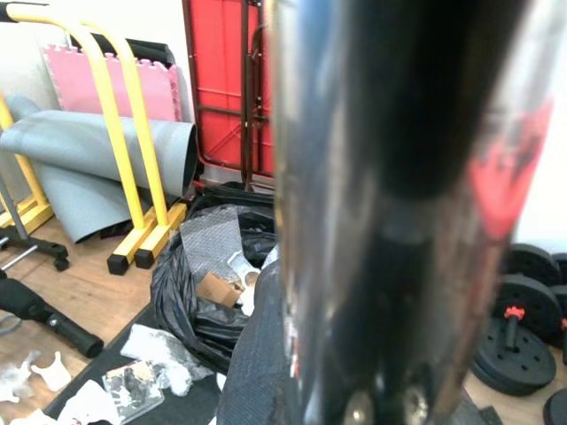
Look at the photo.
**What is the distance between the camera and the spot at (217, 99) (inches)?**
Estimated at 47.7 inches.

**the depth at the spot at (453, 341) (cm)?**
It's roughly 7.4 centimeters from the lens.

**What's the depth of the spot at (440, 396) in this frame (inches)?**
Close to 3.0 inches.

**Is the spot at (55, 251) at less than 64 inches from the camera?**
Yep

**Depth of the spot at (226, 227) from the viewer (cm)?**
Roughly 94.1 centimeters from the viewpoint.

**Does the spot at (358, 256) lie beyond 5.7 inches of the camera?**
Nope

